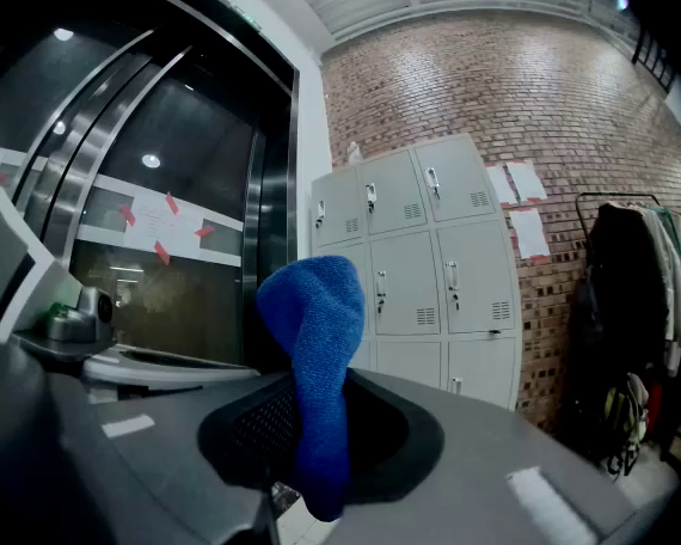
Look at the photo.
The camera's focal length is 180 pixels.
### I'd like to know which is nearer the camera: point (402, 328) or point (357, 145).
(A) point (357, 145)
(B) point (402, 328)
(B)

### I'd like to know which is nearer the camera: point (386, 256) or point (440, 343).
(A) point (386, 256)
(B) point (440, 343)
(B)

### I'd like to know which is nearer the camera: point (404, 395) or point (227, 346).
(A) point (404, 395)
(B) point (227, 346)
(A)

### camera to point (492, 233) distance pls
(A) 20.6cm
(B) 98.4cm
(C) 34.7cm
(D) 58.5cm
(D)

